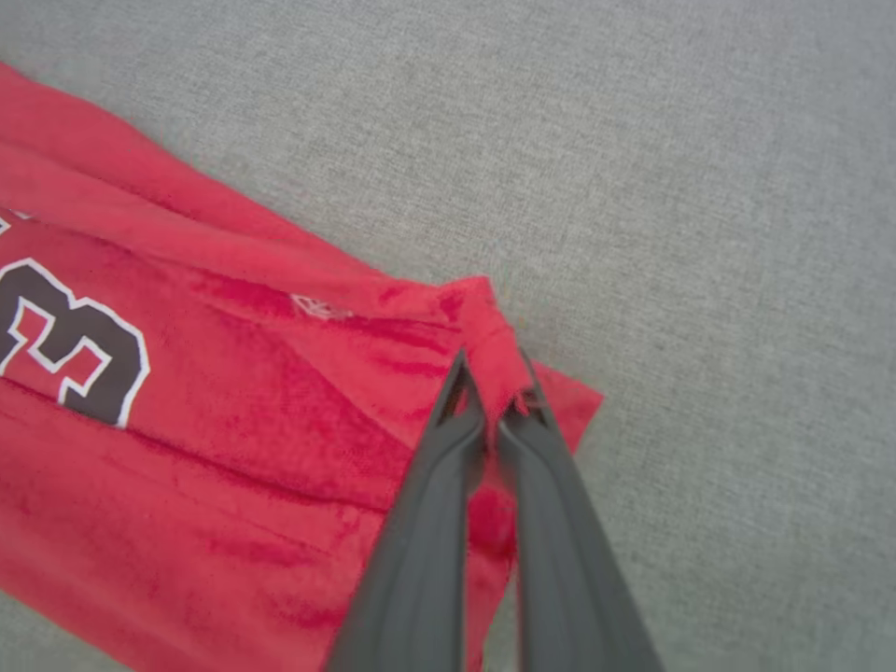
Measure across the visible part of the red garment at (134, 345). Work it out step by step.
Actual size ~ 16.3 cm
Edge pixels: (15, 595), (213, 182)
Size in pixels = sqrt((213 - 15)**2 + (595 - 182)**2) = 458 px
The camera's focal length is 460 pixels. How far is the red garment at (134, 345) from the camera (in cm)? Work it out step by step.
Depth = focal length * actual size / size in pixels = 460 * 16.3 / 458 = 16.4 cm
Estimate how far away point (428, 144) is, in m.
0.186
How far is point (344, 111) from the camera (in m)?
0.191
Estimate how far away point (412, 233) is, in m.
0.175
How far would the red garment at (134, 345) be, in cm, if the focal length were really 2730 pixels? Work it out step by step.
Depth = focal length * actual size / size in pixels = 2730 * 16.3 / 458 = 97.2 cm
